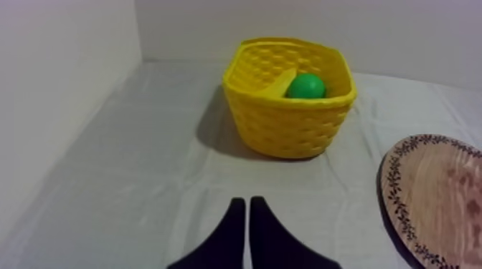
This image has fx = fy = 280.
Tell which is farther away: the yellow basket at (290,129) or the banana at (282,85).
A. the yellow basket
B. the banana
B
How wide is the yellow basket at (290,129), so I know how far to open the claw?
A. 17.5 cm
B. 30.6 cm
A
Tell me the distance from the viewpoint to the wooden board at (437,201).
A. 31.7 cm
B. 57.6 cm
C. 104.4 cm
A
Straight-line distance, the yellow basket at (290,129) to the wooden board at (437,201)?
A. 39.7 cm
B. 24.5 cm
B
